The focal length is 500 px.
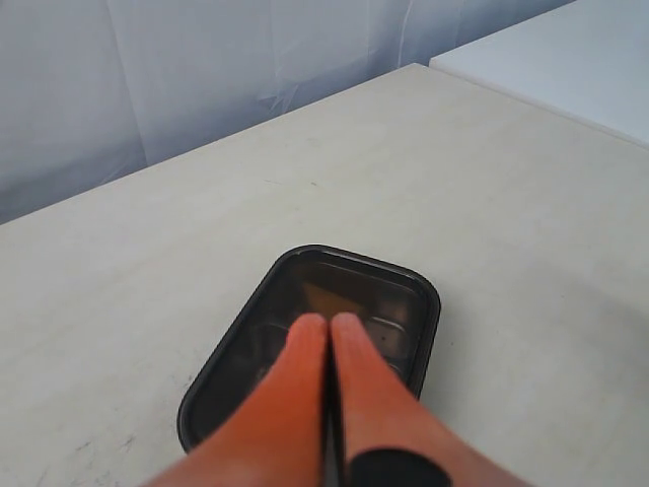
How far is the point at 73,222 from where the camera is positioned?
1.961 feet

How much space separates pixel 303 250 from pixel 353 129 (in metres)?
0.37

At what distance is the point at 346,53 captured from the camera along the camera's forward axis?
924 mm

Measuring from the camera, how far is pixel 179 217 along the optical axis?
61.1 cm

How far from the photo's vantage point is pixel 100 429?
15.85 inches

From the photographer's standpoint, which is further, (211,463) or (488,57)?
(488,57)

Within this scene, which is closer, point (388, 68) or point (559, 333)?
point (559, 333)

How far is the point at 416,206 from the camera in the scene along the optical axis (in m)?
0.65

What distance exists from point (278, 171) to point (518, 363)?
39.2cm

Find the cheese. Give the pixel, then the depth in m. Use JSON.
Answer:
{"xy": [327, 300], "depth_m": 0.479}

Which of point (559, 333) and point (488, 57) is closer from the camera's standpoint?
point (559, 333)

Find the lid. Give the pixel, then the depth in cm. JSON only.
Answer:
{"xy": [411, 294], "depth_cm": 46.7}

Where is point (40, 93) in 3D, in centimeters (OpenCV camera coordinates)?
(-33.9, -15.2, 60.5)

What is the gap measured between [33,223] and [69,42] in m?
0.22

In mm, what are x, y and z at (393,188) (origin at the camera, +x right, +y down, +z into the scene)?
(96, -44, 676)

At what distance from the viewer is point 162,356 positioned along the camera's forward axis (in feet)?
1.50

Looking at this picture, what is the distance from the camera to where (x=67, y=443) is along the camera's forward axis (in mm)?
393

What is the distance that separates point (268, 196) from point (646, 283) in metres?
0.45

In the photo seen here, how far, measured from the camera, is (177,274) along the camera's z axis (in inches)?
21.15
